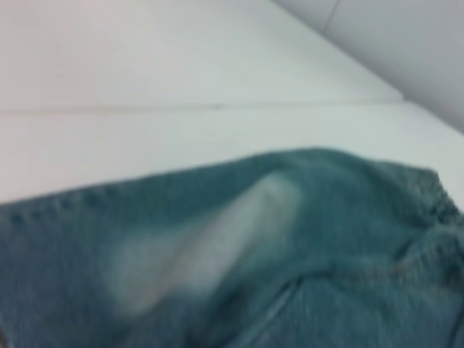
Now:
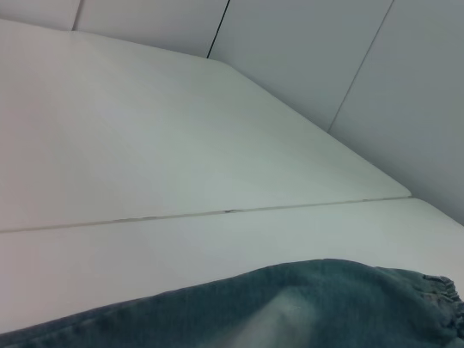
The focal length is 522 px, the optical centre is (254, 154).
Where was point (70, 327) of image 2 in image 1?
[57, 202]
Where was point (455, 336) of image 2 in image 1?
[436, 222]
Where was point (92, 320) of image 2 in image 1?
[80, 196]
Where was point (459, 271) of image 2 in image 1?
[445, 168]
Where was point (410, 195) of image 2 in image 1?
[403, 97]
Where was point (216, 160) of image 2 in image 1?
[205, 56]
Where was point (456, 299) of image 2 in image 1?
[440, 189]
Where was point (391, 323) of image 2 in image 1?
[375, 208]
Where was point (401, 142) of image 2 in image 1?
[397, 44]
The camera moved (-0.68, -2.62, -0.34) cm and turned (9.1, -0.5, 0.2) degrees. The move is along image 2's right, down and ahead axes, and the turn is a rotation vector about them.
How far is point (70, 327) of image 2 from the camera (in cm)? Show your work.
In image 1: (57, 202)
Lens distortion: small
With the camera's turn undone = (57, 202) rotated by (-9.1, 0.5, -0.2) degrees = (57, 288)
Disparity in y = 288 − 327 = -39 px
Pixels from centre = 288 − 154 = 134 px
Depth = (focal length × move down − pixels from centre × move ahead) / disparity = (522 × (-2.62) − 134 × (-0.34)) / (-39) = (-1367.64 − (-45.56)) / (-39) = -1322.08 / (-39) = 33.9 cm
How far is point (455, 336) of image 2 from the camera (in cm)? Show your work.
In image 1: (436, 222)
Lens distortion: small
With the camera's turn undone = (436, 222) rotated by (-9.1, 0.5, -0.2) degrees = (448, 309)
Disparity in y = 309 − 336 = -27 px
Pixels from centre = 309 − 154 = 155 px
Depth = (focal length × move down − pixels from centre × move ahead) / disparity = (522 × (-2.62) − 155 × (-0.34)) / (-27) = (-1367.64 − (-52.7)) / (-27) = -1314.94 / (-27) = 48.7 cm
